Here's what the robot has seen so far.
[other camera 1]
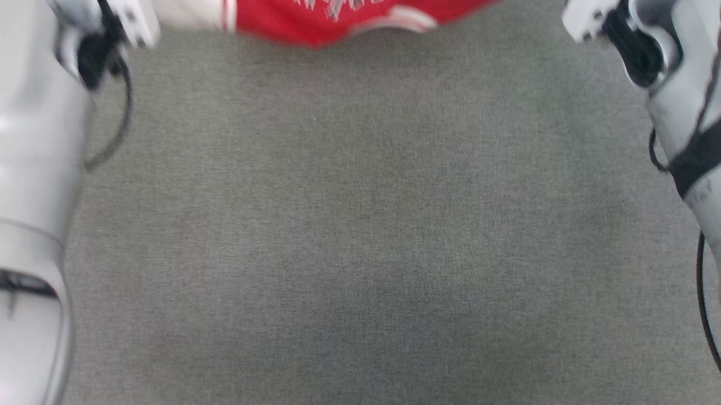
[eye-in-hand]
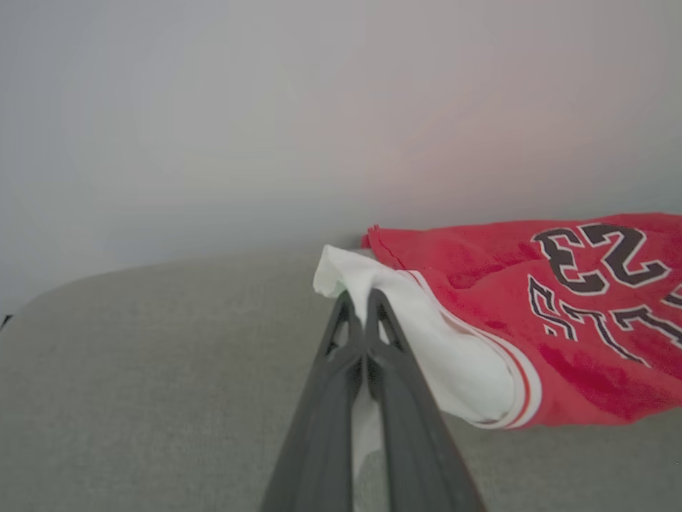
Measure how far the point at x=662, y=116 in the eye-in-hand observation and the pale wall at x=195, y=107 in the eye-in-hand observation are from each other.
Looks like 48.0cm.

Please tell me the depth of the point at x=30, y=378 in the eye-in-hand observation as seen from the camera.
About 24.6cm.

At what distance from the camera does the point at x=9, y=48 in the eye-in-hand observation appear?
It's about 28.8cm away.

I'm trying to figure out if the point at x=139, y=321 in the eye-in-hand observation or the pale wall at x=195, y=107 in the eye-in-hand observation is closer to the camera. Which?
The point at x=139, y=321 in the eye-in-hand observation is the nearer one.

